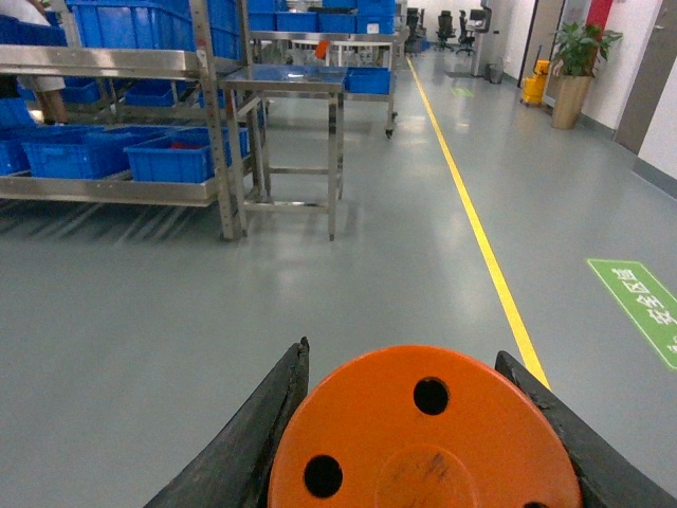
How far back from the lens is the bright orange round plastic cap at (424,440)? 6.8 cm
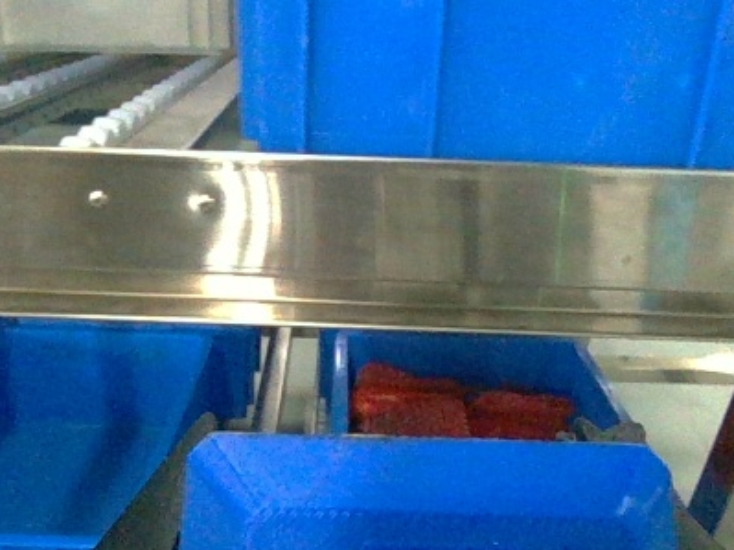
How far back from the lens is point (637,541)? 6.4 cm
